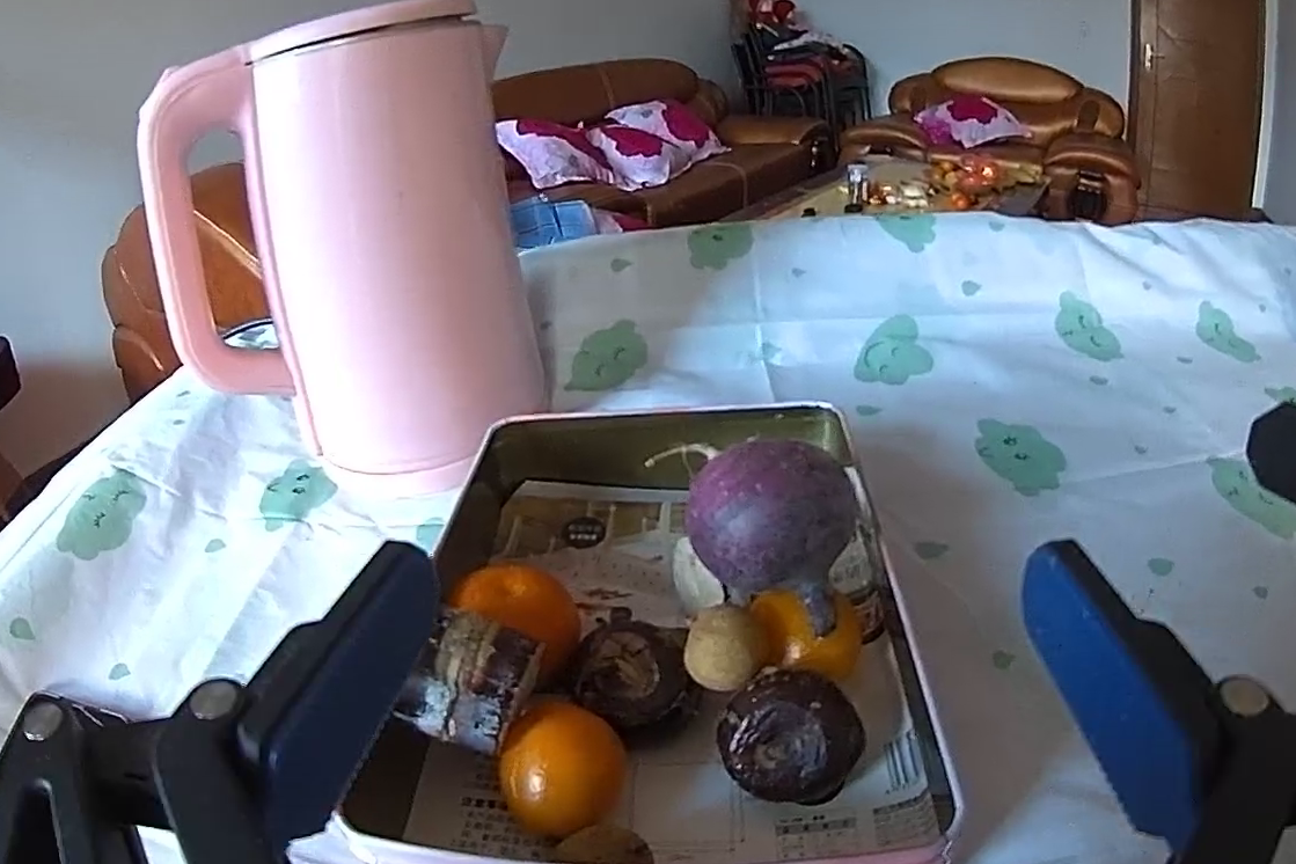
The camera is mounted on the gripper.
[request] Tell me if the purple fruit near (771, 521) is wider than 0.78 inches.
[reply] yep
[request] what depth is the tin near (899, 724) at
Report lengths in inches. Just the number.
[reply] 7.5
